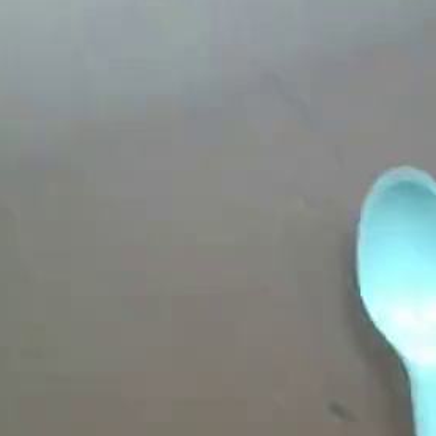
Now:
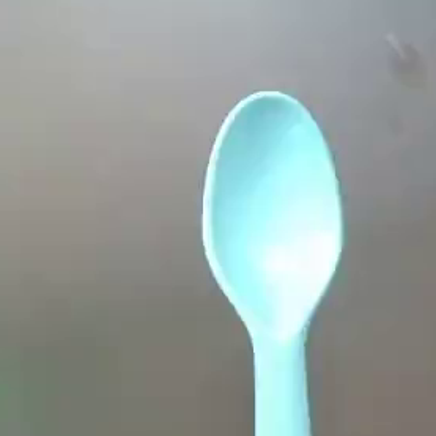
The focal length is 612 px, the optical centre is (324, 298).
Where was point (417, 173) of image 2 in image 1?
[209, 17]
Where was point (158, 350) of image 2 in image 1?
out of view
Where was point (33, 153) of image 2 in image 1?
out of view
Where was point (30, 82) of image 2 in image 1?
out of view
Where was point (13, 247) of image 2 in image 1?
out of view
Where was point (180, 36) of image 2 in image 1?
out of view
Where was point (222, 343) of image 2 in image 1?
out of view
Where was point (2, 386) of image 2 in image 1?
out of view
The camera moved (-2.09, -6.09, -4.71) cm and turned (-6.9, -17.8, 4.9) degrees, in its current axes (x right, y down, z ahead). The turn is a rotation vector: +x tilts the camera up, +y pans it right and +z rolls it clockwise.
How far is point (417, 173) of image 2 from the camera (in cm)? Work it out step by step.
In image 1: (209, 17)
Lens distortion: small
With the camera's turn undone = (209, 17) rotated by (6.9, 17.8, -4.9) degrees = (372, -69)
Parallax in y = -69 - 173 = -242 px
Pixels from centre = -69 - 298 = -367 px
Depth = (focal length * move down - pixels from centre * move ahead) / parallax = (612 * (-6.09) - (-367) * (-4.71)) / (-242) = (-3727.08 - 1728.57) / (-242) = -5455.65 / (-242) = 22.5 cm
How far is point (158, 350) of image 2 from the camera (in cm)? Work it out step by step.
In image 1: out of view, so can't triangulate
Depth ≈ 29.9 cm
